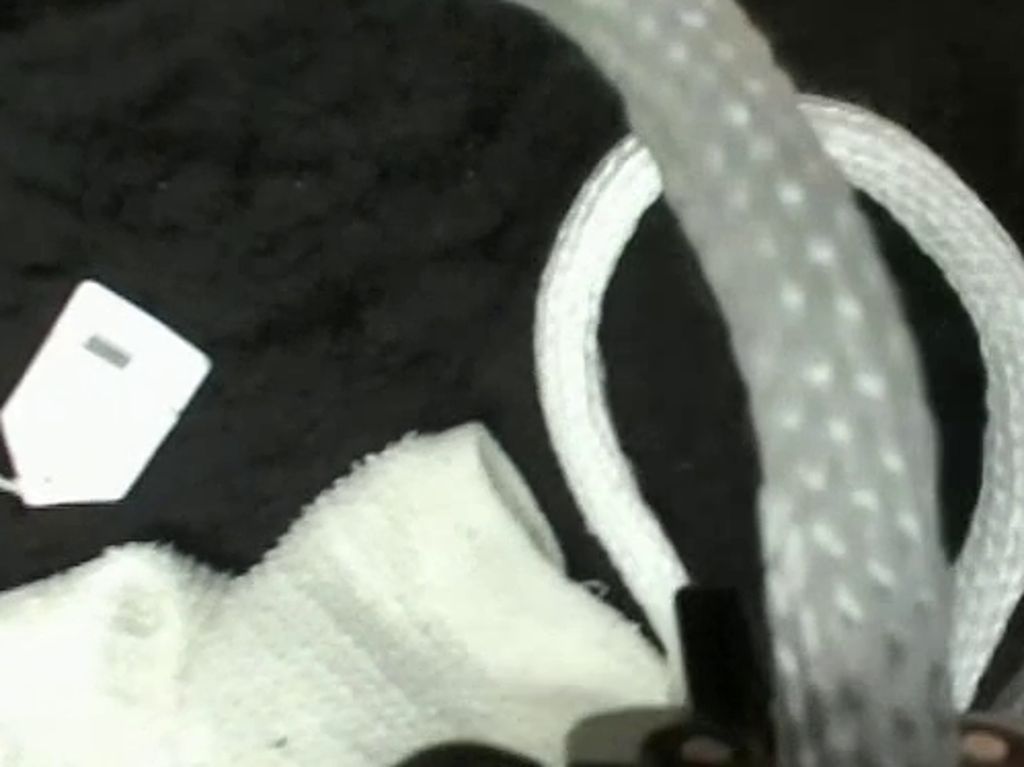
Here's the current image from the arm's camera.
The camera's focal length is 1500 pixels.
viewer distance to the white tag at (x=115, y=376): 33.9 cm.
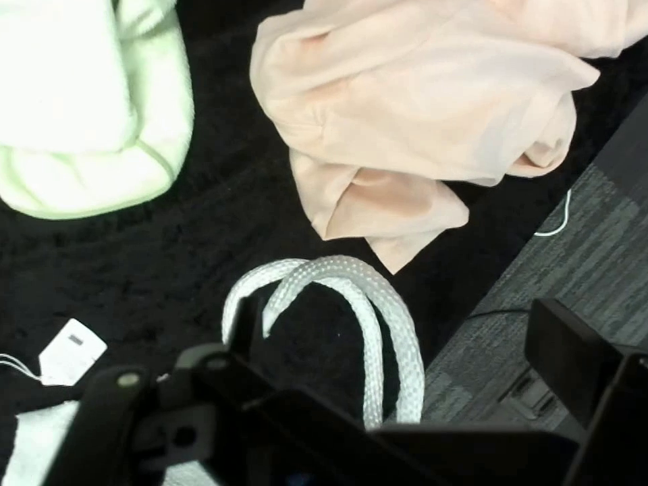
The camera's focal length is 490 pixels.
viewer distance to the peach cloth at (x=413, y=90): 26.4 cm.
